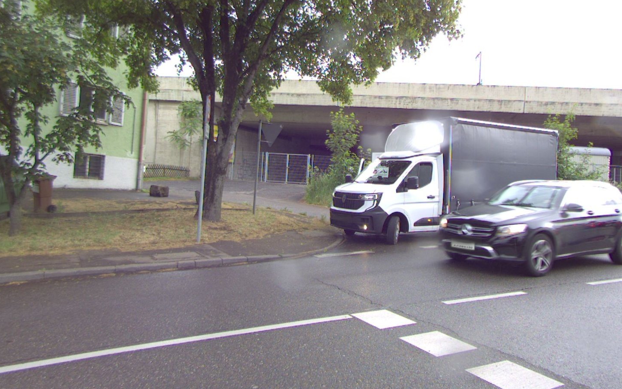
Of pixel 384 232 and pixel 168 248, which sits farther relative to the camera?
pixel 384 232

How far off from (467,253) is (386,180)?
3.14 m

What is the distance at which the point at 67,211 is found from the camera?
10547mm

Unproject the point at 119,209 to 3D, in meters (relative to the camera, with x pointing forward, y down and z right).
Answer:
(11.31, 0.39, -5.16)

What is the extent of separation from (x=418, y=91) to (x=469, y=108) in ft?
13.6

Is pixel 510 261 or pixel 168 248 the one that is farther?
pixel 168 248

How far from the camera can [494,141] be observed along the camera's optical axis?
40.6 ft

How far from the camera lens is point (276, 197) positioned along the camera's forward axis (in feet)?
69.2

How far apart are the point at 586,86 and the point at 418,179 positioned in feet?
78.4

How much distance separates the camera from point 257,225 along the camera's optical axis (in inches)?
444

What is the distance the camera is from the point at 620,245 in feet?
29.4

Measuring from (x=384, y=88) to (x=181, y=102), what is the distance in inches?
588

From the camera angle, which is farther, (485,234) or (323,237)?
(323,237)

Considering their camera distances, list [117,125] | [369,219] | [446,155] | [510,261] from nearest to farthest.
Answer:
[510,261], [369,219], [446,155], [117,125]

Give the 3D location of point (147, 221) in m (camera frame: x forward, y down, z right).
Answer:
(10.51, 0.65, -4.07)

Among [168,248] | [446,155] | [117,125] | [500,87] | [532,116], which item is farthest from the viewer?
[532,116]

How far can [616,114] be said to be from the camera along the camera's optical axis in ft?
96.2

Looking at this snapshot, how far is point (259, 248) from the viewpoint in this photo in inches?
348

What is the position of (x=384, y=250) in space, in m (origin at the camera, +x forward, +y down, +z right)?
(10.29, 1.29, 1.76)

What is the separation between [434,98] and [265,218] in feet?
69.9

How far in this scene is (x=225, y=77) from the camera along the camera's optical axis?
1074 cm

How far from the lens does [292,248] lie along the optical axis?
361 inches

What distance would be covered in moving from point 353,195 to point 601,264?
5206 millimetres
